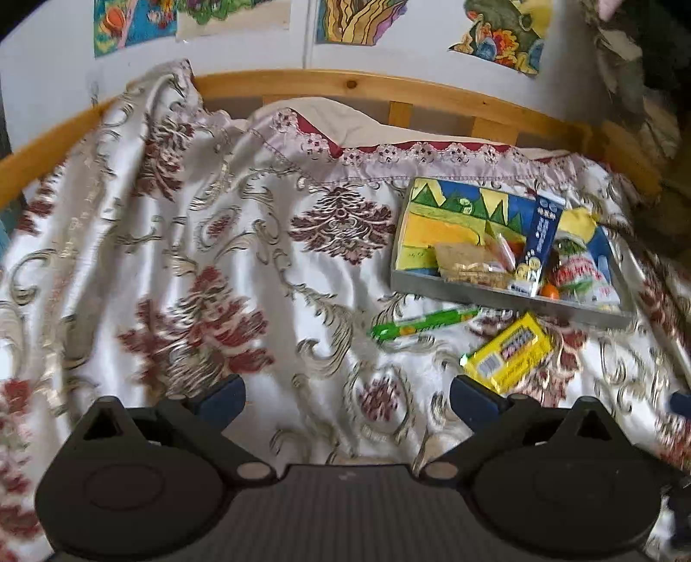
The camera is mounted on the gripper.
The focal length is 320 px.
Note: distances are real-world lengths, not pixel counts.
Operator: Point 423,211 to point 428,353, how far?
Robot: about 28.6 centimetres
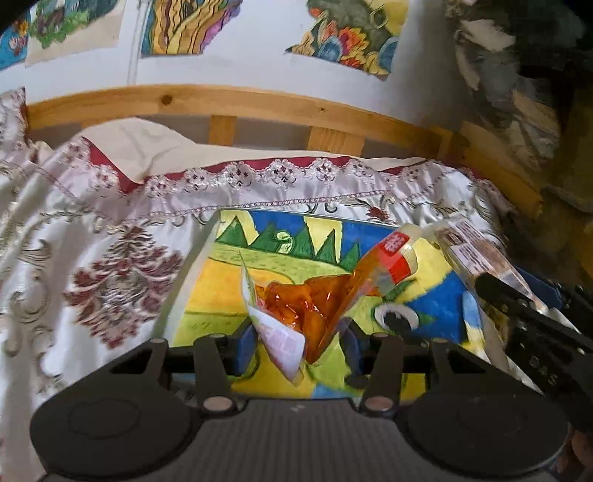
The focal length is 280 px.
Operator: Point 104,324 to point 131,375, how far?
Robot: about 22.5 centimetres
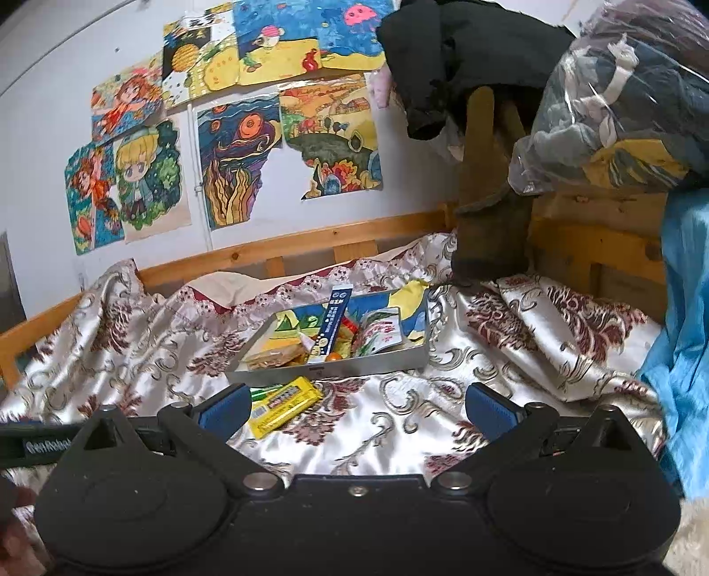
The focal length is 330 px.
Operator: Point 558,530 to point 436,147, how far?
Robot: about 82.6 centimetres
